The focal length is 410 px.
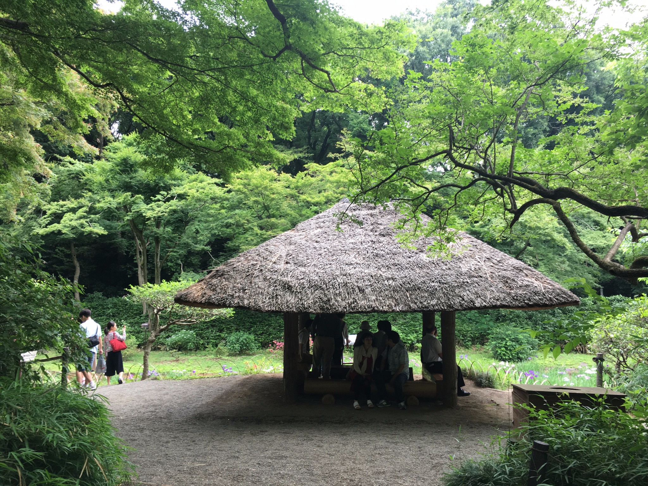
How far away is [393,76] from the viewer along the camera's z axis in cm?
575

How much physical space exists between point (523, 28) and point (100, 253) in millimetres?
20570

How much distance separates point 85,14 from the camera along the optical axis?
4.03 meters

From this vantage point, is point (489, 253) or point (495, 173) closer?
point (495, 173)

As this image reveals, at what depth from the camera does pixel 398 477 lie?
13.2ft

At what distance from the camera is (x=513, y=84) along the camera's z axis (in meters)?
4.09

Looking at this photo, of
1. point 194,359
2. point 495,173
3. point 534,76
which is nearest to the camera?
point 534,76

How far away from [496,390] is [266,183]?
9053 millimetres

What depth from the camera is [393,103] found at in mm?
5094

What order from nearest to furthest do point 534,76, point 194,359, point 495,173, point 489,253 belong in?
point 534,76
point 495,173
point 489,253
point 194,359

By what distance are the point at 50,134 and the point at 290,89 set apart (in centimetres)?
629

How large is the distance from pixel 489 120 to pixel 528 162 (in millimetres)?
1315

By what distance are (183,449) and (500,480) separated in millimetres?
3468

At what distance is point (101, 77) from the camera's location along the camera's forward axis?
4941 millimetres

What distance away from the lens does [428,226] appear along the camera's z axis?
5691 millimetres

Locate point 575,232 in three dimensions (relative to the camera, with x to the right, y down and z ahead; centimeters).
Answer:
(229, -10, 371)

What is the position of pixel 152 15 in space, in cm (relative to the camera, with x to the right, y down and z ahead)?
(-185, -246, 441)

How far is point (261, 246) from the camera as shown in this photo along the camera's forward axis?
7516mm

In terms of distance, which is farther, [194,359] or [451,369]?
[194,359]

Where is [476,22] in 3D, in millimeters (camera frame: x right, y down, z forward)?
(1562, -2254, 4176)

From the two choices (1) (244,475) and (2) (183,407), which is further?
(2) (183,407)

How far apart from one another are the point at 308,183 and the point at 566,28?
10.4m

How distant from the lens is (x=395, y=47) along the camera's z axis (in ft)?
16.4
